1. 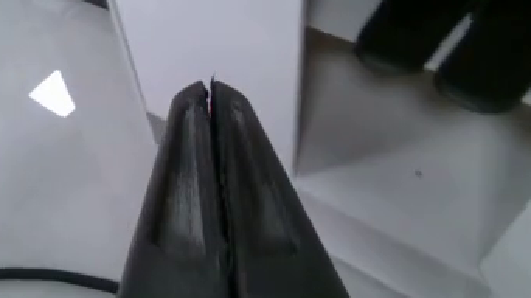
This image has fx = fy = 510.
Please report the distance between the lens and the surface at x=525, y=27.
43.8 centimeters
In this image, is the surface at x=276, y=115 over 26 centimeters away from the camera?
yes
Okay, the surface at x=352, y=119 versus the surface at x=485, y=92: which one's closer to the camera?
the surface at x=485, y=92
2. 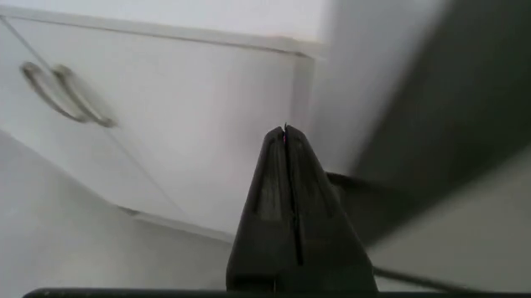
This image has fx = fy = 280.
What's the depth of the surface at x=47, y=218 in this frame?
87.3 centimeters
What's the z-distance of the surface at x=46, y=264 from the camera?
79.6 centimeters
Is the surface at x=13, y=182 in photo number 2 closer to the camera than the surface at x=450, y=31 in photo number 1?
no
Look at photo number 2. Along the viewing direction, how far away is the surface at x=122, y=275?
79.8 centimeters
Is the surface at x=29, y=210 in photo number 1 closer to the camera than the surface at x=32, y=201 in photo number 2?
yes
